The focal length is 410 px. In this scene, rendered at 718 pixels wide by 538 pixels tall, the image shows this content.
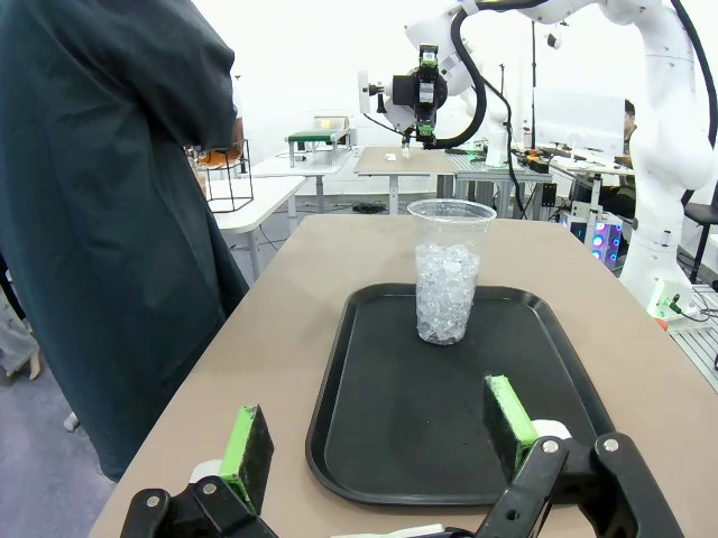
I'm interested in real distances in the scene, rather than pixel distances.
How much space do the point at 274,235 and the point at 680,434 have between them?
9.331 feet

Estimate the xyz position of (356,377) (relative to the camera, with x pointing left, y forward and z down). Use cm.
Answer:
(0.4, 40.3, 10.3)

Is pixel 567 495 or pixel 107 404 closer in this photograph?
pixel 567 495

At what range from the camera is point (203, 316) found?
49.7 cm

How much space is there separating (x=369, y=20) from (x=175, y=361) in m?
3.448

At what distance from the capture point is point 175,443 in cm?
31.5

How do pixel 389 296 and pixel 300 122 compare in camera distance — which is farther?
pixel 300 122

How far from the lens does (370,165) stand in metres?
2.273

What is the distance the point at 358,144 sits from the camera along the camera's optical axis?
11.335 ft

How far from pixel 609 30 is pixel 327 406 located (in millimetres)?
4176

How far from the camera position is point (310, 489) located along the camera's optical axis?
28.0 centimetres

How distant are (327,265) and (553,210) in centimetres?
214.9

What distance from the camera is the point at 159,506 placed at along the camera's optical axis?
0.086 m

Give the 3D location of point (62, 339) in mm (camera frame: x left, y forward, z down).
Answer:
(319, 351, 68)

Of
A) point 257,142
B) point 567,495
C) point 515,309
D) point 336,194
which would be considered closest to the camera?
point 567,495

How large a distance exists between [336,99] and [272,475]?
3483 millimetres

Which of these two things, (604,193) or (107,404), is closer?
(107,404)

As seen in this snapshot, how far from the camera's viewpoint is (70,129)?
11.92 inches

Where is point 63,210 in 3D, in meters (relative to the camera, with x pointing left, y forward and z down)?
(0.293, 0.323, -0.065)

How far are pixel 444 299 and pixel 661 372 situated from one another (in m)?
0.278

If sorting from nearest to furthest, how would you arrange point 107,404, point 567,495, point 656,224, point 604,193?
point 567,495 → point 107,404 → point 656,224 → point 604,193

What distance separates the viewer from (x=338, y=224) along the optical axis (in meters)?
0.837

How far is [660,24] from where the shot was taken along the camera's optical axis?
47.1 centimetres
